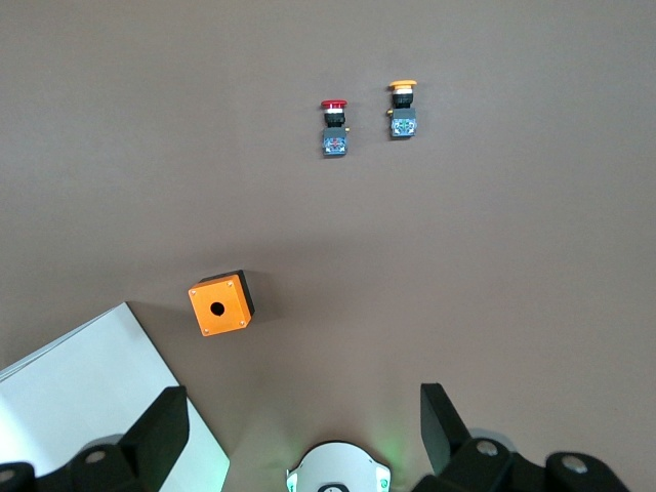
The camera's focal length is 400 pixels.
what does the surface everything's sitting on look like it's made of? smooth, matte grey-brown material
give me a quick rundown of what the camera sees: A plain grey-brown surface with two small push-button parts near the top and an orange and black box lower left. A big white panel fills the bottom left corner. Black gripper parts and a rounded white housing show along the bottom edge.
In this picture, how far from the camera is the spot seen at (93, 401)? I'd say 50cm.
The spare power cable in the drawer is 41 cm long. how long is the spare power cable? 41 cm
